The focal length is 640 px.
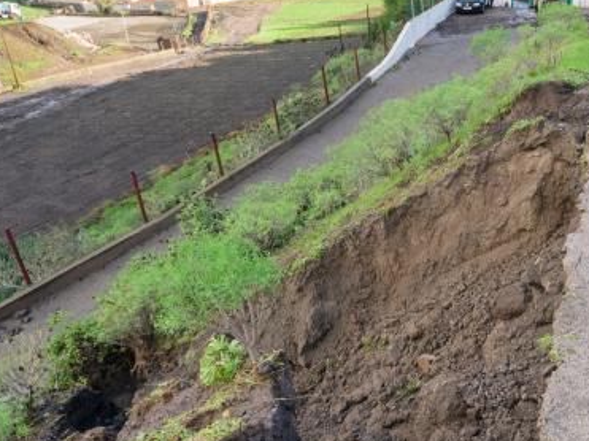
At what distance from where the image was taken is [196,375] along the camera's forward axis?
5767 mm

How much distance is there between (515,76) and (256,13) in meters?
62.5

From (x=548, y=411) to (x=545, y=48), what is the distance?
11.1m

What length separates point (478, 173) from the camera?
21.4 ft

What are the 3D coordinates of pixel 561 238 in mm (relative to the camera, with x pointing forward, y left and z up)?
(5234, -2308, -157)

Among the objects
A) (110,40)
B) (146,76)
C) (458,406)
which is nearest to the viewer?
(458,406)

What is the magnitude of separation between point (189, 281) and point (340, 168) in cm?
511

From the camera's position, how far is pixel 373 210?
7.34 m

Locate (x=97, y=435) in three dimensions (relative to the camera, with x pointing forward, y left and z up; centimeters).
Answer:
(568, 159, -179)

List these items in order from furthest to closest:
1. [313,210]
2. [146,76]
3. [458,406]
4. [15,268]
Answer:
[146,76] → [15,268] → [313,210] → [458,406]

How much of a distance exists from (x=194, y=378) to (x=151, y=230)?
28.9ft

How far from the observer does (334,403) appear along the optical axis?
197 inches

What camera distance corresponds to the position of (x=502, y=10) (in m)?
40.8

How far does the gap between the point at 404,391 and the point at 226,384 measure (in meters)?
1.42

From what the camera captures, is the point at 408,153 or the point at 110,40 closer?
the point at 408,153

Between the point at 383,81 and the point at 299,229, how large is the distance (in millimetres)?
16125

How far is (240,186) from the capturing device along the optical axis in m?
16.1

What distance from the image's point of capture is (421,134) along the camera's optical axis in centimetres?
1011

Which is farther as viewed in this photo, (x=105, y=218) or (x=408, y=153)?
(x=105, y=218)

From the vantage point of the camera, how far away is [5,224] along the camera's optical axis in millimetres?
20194

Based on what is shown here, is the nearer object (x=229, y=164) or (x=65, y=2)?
(x=229, y=164)

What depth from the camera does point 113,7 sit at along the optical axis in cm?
7827

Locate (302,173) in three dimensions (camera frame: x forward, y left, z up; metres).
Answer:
(11.68, -0.19, 0.85)
